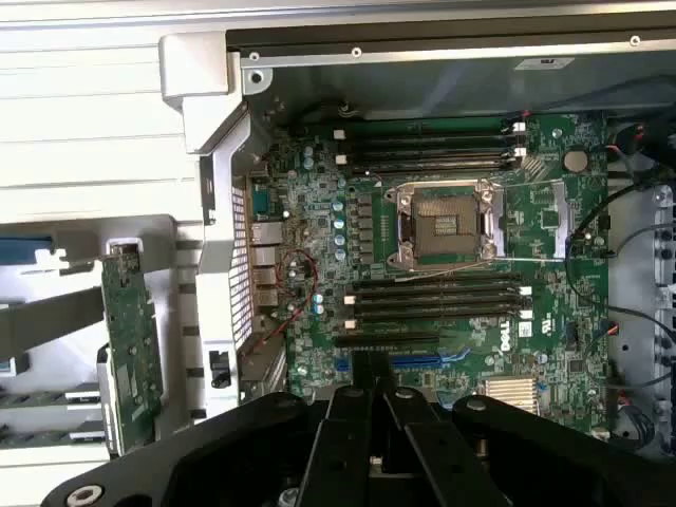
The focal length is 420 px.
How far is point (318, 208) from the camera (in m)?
0.362
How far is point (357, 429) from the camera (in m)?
0.092
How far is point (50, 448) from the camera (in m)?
0.364
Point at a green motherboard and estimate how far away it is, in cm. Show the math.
Location: (376, 200)
Edge pixels: (275, 275), (564, 273)
Apparent size = √((564 − 275)² + (275 − 273)²) = 289 px
Actual size ≈ 25.4 cm
Depth = focal length × actual size / apparent size = 420 × 25.4 / 289 = 36.9 cm
